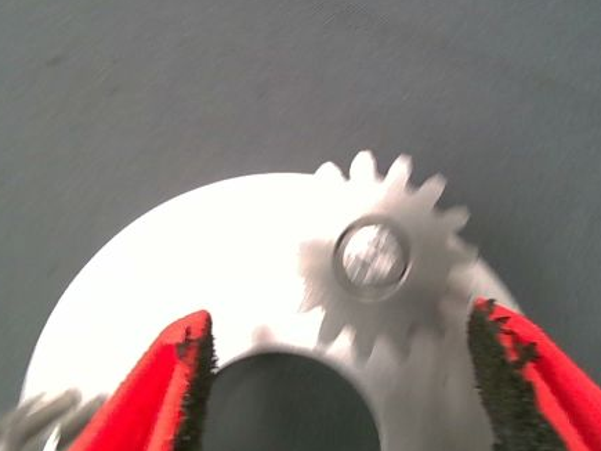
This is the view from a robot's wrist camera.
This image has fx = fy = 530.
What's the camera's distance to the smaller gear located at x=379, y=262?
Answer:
124 mm.
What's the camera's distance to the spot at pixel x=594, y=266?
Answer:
141 mm.
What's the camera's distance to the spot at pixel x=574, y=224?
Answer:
142 mm.
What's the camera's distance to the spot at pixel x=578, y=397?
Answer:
71 mm.
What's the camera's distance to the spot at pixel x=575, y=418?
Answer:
70 mm.
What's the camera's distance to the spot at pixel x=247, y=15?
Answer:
146 mm.
